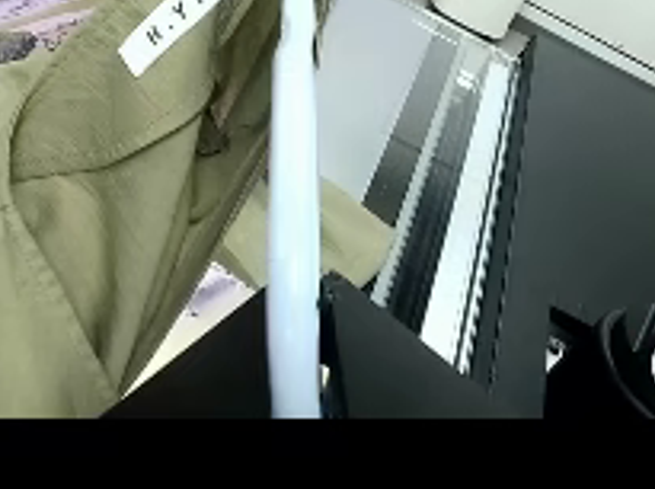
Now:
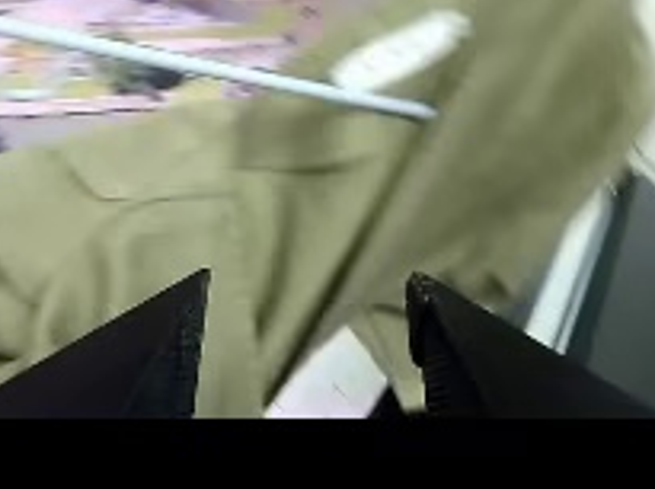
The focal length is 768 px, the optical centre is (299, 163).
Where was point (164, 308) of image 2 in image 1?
on the gripper
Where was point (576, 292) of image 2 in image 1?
[496, 189]
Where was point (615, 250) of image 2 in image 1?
[526, 137]
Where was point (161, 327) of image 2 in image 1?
on the gripper
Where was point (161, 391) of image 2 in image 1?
on the gripper
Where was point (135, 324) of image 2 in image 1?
on the gripper
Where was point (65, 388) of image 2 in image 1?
on the gripper
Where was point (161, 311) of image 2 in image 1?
on the gripper
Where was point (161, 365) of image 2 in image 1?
on the gripper
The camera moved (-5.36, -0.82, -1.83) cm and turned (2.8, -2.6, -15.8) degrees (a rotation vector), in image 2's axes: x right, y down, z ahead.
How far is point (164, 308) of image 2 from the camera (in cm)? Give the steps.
In image 1: it moves with the camera, so can't triangulate
Depth: about 14.5 cm
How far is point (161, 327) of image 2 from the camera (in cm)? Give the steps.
In image 1: it moves with the camera, so can't triangulate
Depth: about 13.7 cm
